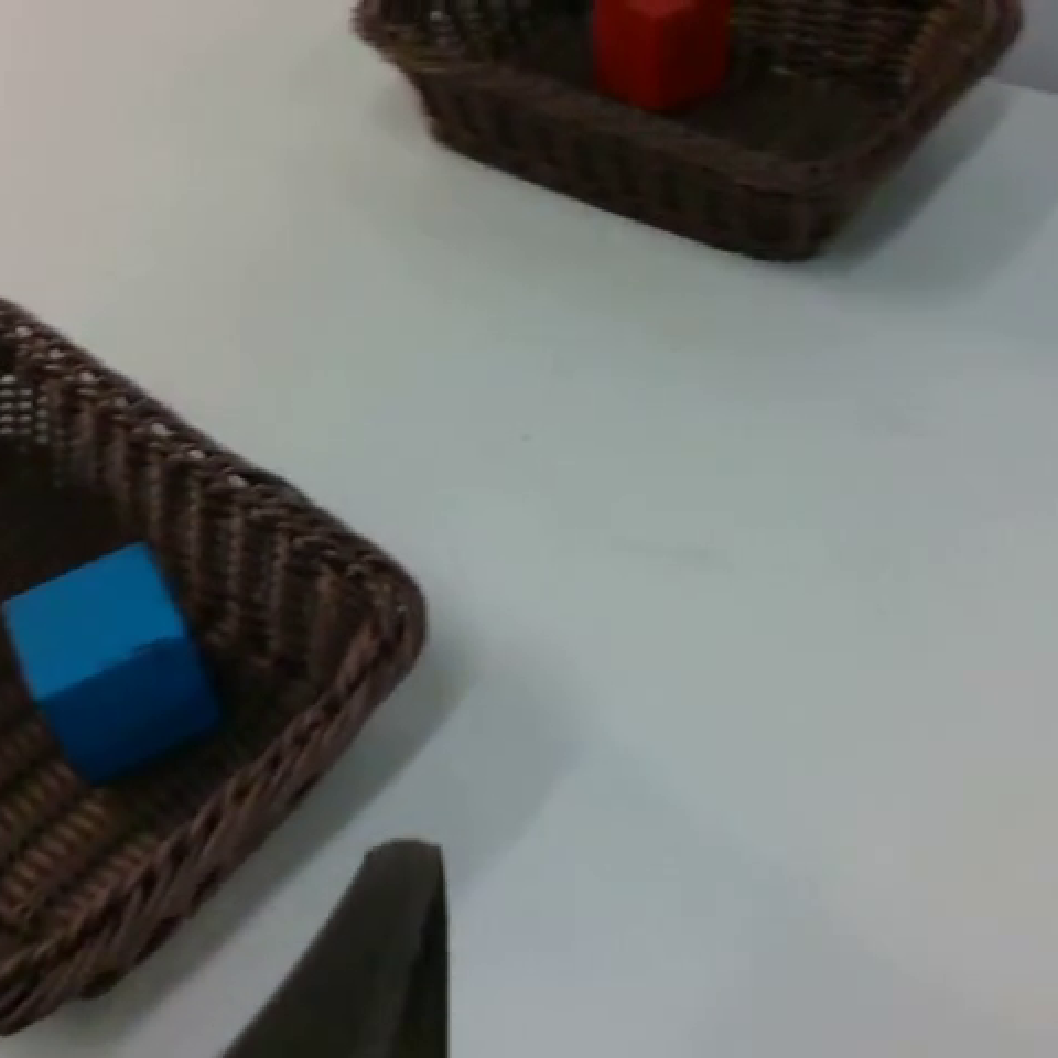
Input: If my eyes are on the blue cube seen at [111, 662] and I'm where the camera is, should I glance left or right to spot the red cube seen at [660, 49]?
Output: right
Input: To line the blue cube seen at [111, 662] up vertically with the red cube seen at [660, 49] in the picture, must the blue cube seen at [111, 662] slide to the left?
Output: no
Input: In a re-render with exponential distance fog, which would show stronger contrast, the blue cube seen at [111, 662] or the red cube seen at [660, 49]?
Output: the blue cube
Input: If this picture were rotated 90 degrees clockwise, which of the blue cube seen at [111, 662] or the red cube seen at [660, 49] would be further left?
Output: the blue cube
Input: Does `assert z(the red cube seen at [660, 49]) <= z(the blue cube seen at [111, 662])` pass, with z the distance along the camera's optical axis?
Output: no
